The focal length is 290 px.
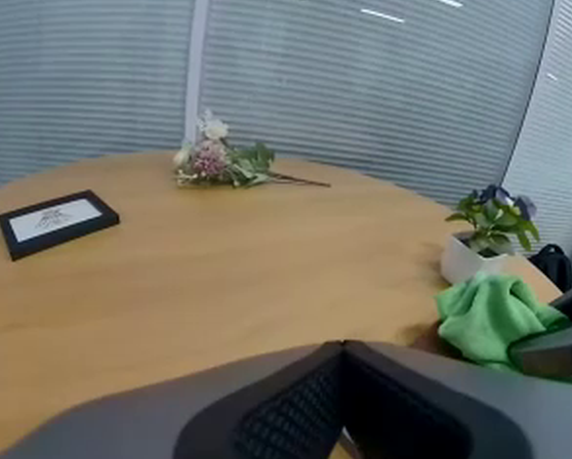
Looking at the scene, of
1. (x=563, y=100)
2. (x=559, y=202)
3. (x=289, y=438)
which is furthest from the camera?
(x=559, y=202)

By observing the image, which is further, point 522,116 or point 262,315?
point 522,116

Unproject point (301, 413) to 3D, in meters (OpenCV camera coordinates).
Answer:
(0.003, 0.052, 0.079)

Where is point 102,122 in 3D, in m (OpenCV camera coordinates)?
(-0.526, -0.286, 0.763)

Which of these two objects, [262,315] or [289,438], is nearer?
[289,438]

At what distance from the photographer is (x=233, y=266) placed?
0.361 metres

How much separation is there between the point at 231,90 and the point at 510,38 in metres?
0.913

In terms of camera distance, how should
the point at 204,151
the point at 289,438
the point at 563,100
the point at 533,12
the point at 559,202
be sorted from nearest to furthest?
the point at 289,438
the point at 204,151
the point at 533,12
the point at 563,100
the point at 559,202

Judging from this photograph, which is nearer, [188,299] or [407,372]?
[407,372]

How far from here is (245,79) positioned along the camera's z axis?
2.439 feet

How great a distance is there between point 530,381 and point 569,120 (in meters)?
1.367

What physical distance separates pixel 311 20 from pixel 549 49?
86.5 centimetres

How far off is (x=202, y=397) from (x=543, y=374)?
0.764 feet

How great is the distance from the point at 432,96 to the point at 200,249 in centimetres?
80.1

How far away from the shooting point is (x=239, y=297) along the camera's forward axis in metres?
0.317

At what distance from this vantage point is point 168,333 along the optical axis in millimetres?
266

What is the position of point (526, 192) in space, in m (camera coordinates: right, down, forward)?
(0.969, -0.137, 0.943)

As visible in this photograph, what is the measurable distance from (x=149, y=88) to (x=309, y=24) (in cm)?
46.1

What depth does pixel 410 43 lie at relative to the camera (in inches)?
27.44

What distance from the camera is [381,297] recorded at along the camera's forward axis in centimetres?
33.6

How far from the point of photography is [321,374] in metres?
0.087

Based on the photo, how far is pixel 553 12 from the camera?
1.945 feet

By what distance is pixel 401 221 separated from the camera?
0.529 metres
